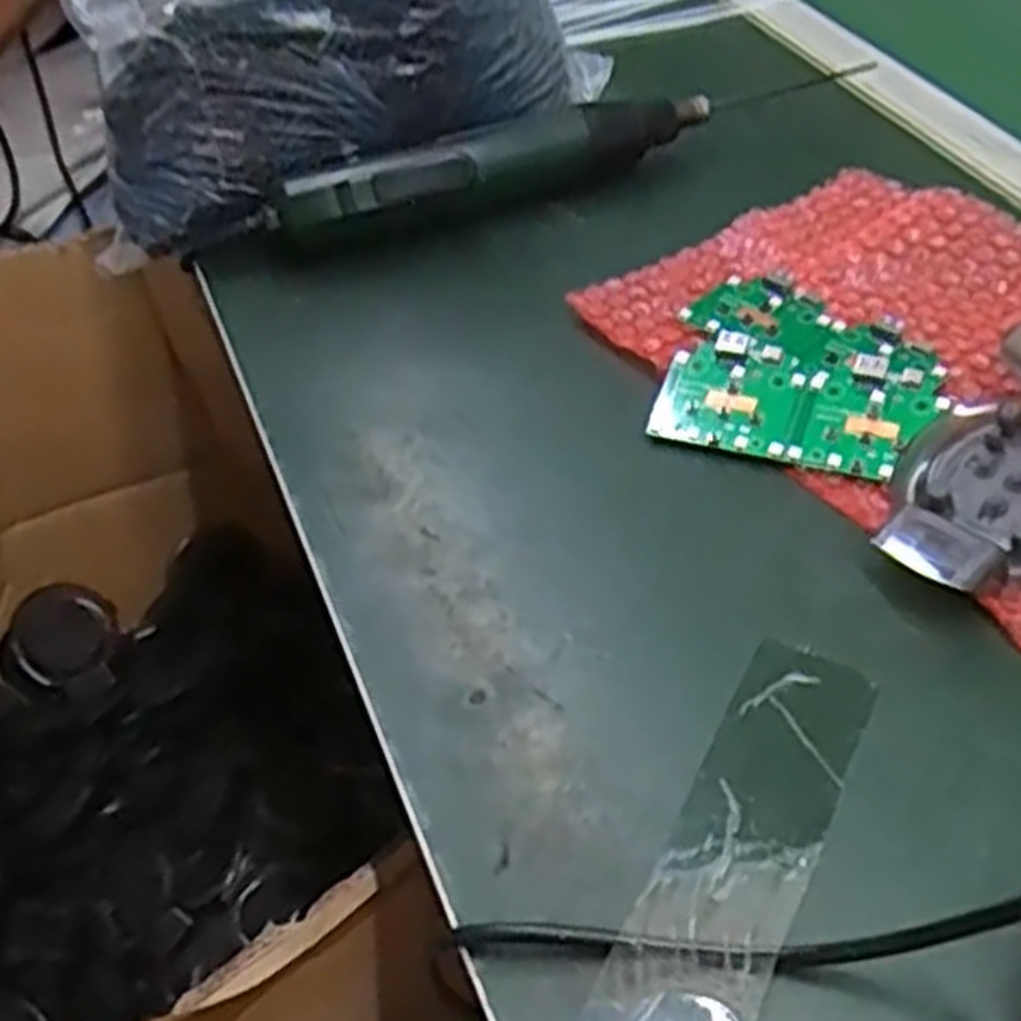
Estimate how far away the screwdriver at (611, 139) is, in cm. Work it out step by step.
Edge pixels: (279, 223), (873, 66)
Real size across the line of sight: about 33.1 cm
Size in the image = sqrt((873 - 279)^2 + (223 - 66)^2) = 614 px
Focal length: about 1100 px
Depth = focal length * real size / size in the image = 1100 * 33.1 / 614 = 59.3 cm
